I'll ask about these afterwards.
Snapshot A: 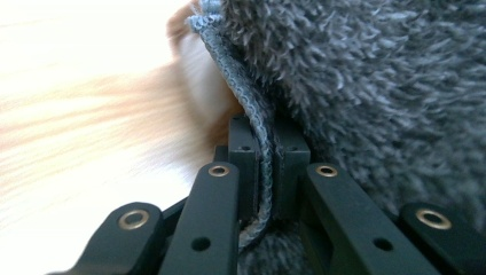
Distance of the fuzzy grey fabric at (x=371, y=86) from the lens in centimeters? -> around 8.2 centimeters
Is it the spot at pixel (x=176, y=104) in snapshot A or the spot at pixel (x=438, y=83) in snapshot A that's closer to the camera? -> the spot at pixel (x=438, y=83) in snapshot A
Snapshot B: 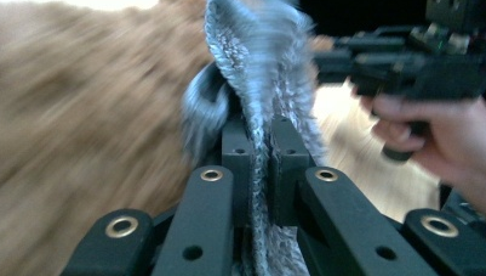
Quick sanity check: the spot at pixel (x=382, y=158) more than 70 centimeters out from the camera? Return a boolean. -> false
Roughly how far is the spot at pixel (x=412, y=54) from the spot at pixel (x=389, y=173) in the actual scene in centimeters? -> around 14.8 centimeters
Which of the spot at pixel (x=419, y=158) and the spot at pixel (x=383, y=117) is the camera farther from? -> the spot at pixel (x=419, y=158)
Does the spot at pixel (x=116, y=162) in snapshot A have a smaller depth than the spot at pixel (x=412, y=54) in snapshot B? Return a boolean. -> true
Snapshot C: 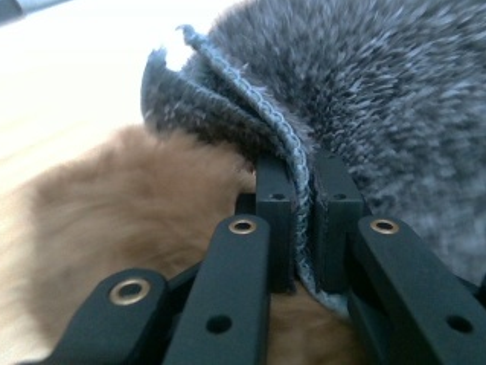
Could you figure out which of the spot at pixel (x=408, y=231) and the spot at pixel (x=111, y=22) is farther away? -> the spot at pixel (x=111, y=22)
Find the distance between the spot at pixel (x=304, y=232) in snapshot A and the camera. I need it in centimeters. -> around 7.5 centimeters
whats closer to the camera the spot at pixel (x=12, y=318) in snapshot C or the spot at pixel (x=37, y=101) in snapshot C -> the spot at pixel (x=12, y=318) in snapshot C
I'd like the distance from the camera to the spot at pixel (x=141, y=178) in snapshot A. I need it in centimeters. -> around 12.3 centimeters
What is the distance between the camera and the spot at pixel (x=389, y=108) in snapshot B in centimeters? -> around 18.5 centimeters
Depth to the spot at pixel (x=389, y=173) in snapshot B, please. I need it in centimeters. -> around 29.0 centimeters
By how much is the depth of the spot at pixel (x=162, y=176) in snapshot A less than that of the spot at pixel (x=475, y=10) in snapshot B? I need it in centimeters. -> 4.0 centimeters
